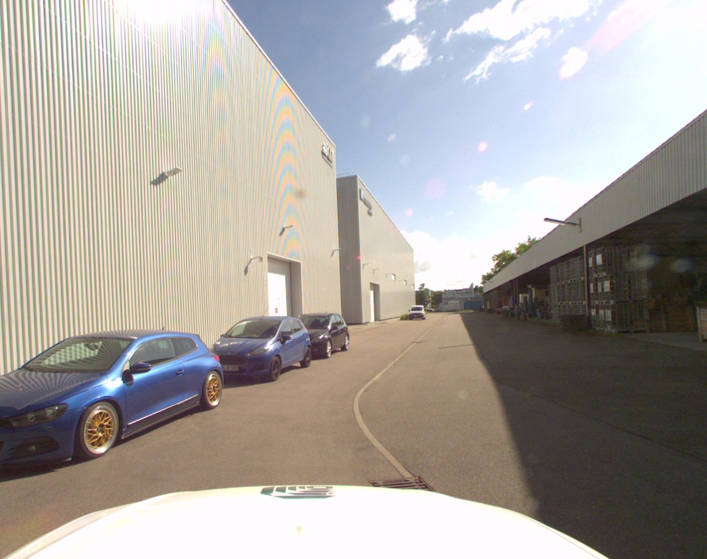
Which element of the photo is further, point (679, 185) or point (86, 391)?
point (679, 185)

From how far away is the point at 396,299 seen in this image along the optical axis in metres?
69.4

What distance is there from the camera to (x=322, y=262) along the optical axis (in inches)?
1220

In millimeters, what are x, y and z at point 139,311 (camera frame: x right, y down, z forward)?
(-6311, 909, 12128)

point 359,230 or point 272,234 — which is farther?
point 359,230

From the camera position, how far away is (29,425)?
12.7 feet

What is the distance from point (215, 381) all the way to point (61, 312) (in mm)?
5118

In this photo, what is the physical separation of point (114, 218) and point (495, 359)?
10957 mm

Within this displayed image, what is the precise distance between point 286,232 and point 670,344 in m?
17.0

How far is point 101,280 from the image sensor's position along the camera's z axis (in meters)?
10.8

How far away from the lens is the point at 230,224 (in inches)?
708

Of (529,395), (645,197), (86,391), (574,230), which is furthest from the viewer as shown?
(574,230)

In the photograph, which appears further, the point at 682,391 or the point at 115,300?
the point at 115,300

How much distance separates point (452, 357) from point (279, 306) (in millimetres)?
13059

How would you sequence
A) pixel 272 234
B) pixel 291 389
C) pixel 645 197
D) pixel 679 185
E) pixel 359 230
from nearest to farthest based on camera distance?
pixel 291 389, pixel 679 185, pixel 645 197, pixel 272 234, pixel 359 230

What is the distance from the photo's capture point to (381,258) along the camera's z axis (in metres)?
57.2

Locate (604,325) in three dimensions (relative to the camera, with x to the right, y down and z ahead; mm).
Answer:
(10212, 2004, 20024)

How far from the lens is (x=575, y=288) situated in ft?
81.2

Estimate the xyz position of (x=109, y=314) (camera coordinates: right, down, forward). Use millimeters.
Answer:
(-6544, 900, 10913)

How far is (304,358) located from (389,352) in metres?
4.96

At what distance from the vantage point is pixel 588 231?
21732mm

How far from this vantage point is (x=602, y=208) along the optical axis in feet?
64.6

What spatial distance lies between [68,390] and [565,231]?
26.2m
